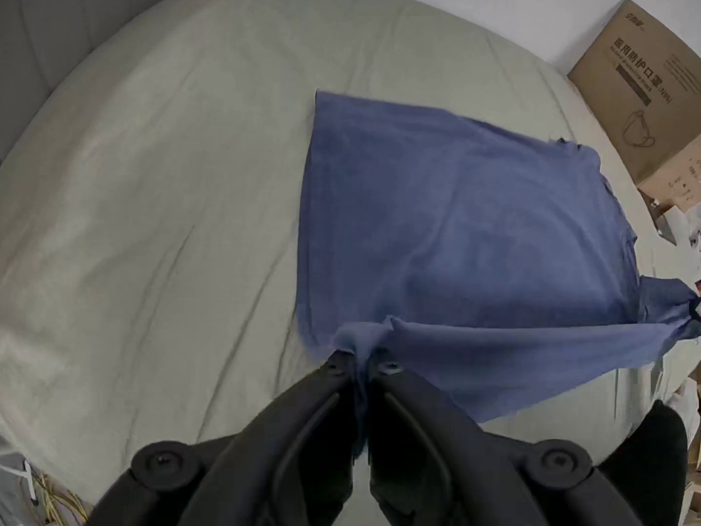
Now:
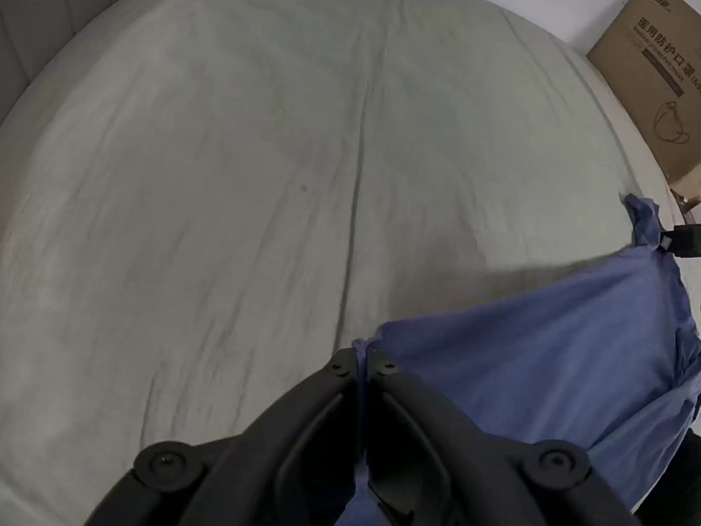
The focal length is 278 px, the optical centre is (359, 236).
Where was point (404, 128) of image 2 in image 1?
[380, 103]
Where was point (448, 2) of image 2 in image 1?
[436, 25]
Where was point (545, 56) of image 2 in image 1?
[515, 70]
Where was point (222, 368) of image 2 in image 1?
[253, 205]
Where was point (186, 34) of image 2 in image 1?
[235, 33]
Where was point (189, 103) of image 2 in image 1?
[243, 76]
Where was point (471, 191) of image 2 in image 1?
[421, 140]
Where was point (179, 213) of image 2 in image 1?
[237, 130]
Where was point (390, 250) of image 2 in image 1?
[362, 161]
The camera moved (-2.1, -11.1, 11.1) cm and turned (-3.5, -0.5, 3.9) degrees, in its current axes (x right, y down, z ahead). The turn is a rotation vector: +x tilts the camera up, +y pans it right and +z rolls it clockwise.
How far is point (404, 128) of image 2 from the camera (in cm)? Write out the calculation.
Same point in image 1: (380, 103)
Lens distortion: too large to triangulate
Depth by eye ≈ 23.3 cm
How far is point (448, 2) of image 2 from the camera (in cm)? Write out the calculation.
Same point in image 1: (436, 25)
Lens distortion: too large to triangulate
Depth by eye ≈ 44.5 cm
